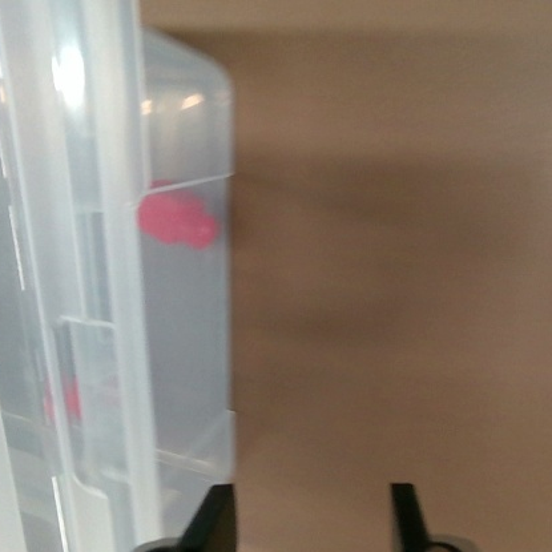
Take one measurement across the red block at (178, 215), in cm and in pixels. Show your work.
True span ≈ 3.5 cm
Endpoints: (174, 244), (183, 190)
Span in pixels = sqrt((183 - 174)^2 + (244 - 190)^2) = 55 px
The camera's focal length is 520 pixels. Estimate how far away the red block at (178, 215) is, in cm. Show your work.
Depth = focal length * true span / span in pixels = 520 * 3.5 / 55 = 33.1 cm
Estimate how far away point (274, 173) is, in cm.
35.1
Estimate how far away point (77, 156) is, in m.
0.206
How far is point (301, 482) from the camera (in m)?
0.426
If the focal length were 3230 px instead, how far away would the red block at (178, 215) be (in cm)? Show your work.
Depth = focal length * true span / span in pixels = 3230 * 3.5 / 55 = 205.5 cm
